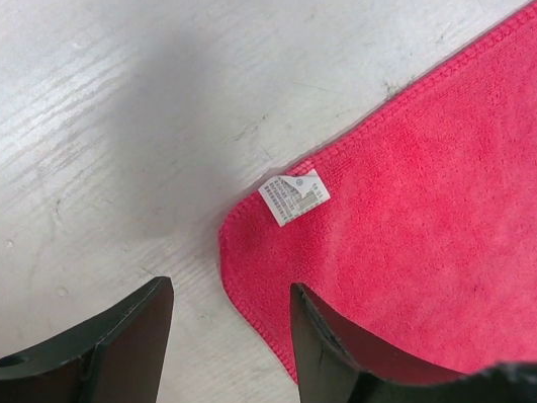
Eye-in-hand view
(1) Left of the end effector or right of it, where's the hot pink towel at [437, 244]?
Solution: right
(2) How distant is the white label at [288, 195] from the gripper fingertips? Answer in cm.
Solution: around 5 cm
(3) Determine if the end effector, advanced 8 cm along its pointing direction, would still be short of the hot pink towel at [437, 244].
Solution: no
